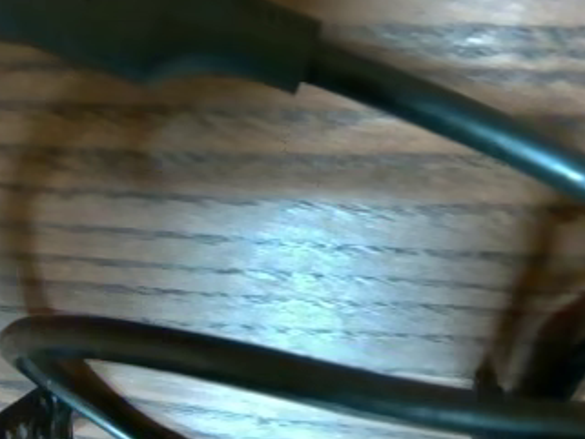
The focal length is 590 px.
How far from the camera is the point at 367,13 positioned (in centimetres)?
6.1

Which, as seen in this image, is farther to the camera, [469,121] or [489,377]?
[489,377]

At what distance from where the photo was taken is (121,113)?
0.220 feet

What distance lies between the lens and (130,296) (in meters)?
0.08

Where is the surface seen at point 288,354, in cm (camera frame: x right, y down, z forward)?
(-0.1, 1.9, 8.4)

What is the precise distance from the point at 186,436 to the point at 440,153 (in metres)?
0.07

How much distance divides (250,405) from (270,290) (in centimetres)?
2.5

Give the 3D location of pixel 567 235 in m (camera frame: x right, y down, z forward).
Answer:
(0.036, 0.002, 0.079)

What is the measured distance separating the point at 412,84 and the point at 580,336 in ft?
0.17

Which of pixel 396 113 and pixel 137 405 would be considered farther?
pixel 137 405

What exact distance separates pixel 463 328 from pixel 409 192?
2.6 centimetres

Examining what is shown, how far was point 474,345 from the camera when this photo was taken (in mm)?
90

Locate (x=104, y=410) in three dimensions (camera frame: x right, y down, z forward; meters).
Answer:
(-0.030, 0.031, 0.096)

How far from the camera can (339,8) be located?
61 mm

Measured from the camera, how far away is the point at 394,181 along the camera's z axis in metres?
0.07

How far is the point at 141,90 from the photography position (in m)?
0.07

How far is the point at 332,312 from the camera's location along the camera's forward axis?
0.09 meters

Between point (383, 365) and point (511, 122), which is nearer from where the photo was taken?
point (511, 122)

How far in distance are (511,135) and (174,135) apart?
38mm

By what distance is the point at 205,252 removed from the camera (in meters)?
0.08
